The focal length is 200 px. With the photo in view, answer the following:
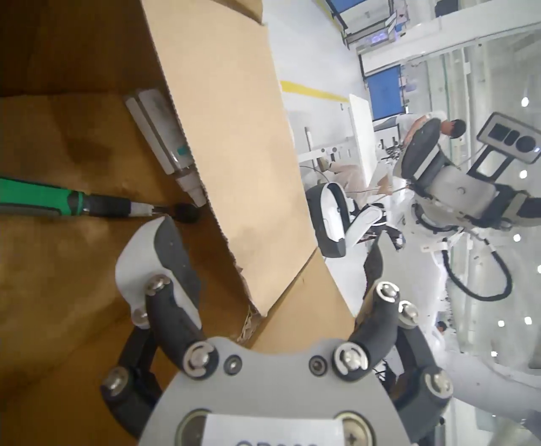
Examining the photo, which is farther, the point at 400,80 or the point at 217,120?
the point at 400,80

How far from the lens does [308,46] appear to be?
8.929ft

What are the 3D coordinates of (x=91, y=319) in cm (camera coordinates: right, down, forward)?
(-17.4, 9.1, 17.9)

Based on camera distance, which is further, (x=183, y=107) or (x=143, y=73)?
(x=143, y=73)

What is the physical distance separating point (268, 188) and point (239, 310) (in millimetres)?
102

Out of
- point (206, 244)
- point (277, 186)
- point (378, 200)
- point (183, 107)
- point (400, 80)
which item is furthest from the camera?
point (400, 80)

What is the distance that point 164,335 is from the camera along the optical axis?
0.064 meters

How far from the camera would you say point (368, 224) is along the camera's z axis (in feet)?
5.923

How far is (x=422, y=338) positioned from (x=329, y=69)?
4.281 metres

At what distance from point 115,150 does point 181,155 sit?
0.214 ft

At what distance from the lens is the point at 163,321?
0.218 ft

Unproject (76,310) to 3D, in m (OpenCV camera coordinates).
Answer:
(-0.181, 0.079, 0.171)

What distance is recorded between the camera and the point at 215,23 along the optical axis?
5.18 inches

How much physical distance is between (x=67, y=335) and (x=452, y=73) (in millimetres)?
7408

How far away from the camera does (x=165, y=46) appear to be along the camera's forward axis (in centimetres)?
10.4

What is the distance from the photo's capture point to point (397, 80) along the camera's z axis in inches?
203.91

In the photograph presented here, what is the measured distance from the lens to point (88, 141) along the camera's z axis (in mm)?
186
